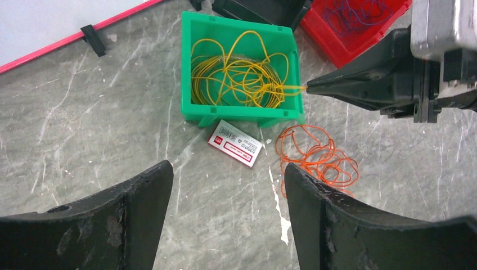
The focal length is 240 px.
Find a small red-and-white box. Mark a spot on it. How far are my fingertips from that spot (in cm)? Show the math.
Where the fingertips would meet: pixel (227, 165), depth: about 14.9 cm
Small red-and-white box: pixel (235, 143), depth: about 33.4 cm
Forward = object depth - fingertip depth = 33.4 - 14.9 = 18.5 cm
Right of the fingertips: about 0.3 cm
Down from the fingertips: about -0.8 cm
Total distance = sqrt(forward^2 + right^2 + down^2) = sqrt(18.5^2 + 0.3^2 + (-0.8)^2) = 18.5 cm
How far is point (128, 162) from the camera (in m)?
0.30
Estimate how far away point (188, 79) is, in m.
0.26
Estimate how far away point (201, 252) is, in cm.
31.3
